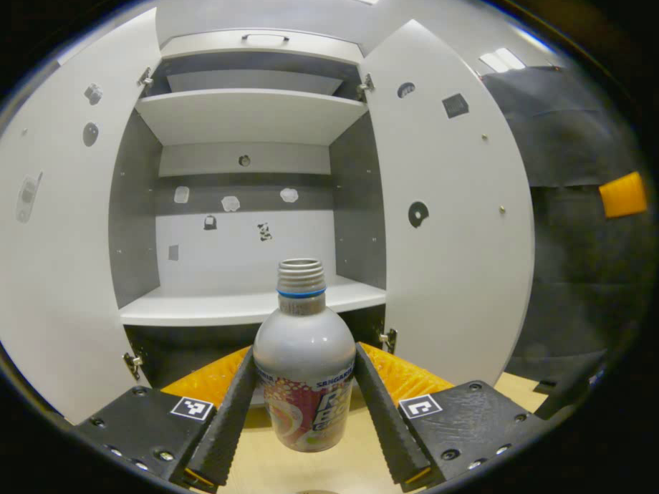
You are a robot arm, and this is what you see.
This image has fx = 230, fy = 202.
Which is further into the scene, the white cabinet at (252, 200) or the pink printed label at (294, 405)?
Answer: The white cabinet.
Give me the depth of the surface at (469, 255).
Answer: 9.3 inches.
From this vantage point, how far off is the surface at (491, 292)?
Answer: 8.1 inches.
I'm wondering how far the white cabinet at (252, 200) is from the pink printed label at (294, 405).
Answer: 21.3 inches.
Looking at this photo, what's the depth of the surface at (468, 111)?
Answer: 7.5 inches.
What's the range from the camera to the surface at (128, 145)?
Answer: 9.8 inches.
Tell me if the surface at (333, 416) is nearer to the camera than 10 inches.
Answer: Yes.
